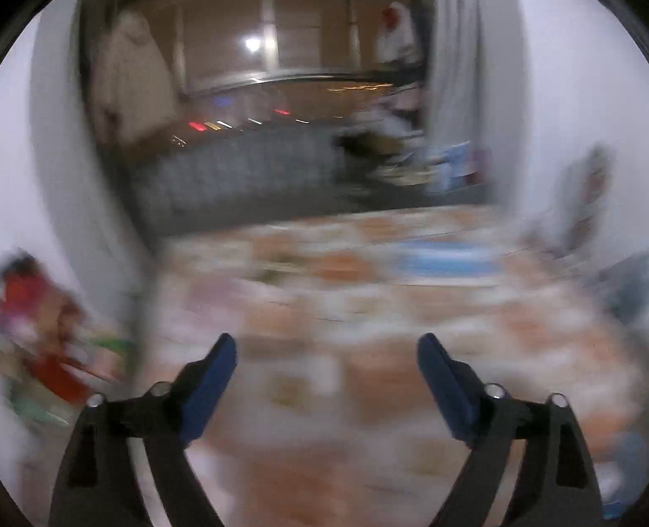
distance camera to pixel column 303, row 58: 162.3 centimeters.
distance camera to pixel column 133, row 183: 164.9 centimeters.
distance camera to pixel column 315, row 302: 34.7 centimeters.
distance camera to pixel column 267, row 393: 24.3 centimeters.
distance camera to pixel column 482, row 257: 39.4 centimeters.
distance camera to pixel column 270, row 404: 23.4 centimeters.
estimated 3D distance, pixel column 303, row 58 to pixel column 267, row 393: 228.5 centimeters.
